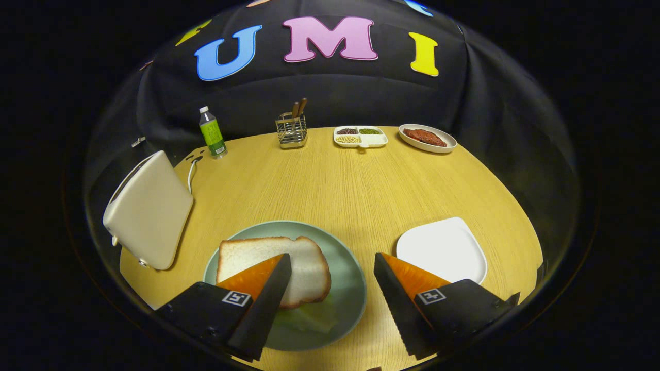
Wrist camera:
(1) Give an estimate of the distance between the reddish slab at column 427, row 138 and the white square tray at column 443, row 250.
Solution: Somewhere around 0.396 meters.
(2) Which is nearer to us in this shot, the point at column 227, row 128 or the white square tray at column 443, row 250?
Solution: That would be the white square tray at column 443, row 250.
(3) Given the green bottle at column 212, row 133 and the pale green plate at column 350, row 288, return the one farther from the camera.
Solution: The green bottle lies farther out.
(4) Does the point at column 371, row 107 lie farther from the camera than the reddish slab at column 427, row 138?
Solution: yes
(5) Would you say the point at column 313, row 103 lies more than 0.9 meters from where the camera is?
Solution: no
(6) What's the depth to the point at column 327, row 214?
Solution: Estimated at 0.281 meters.
